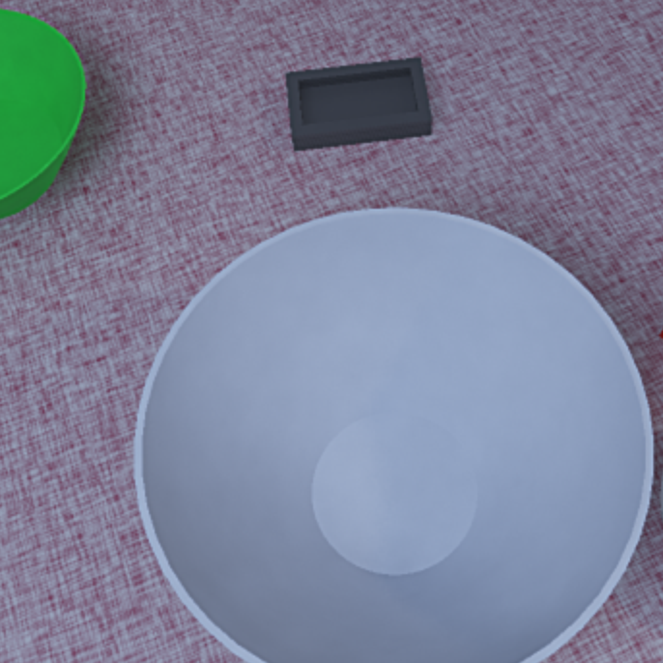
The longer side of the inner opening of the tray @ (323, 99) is 71 mm.
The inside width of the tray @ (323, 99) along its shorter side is 35 mm.
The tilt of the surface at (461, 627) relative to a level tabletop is 56 degrees.
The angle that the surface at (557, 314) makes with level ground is 63 degrees.
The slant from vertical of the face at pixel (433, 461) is 90 degrees.
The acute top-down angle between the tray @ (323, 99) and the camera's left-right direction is 6 degrees.
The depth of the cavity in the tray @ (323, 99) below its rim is 8 mm.
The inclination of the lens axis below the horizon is 64 degrees.
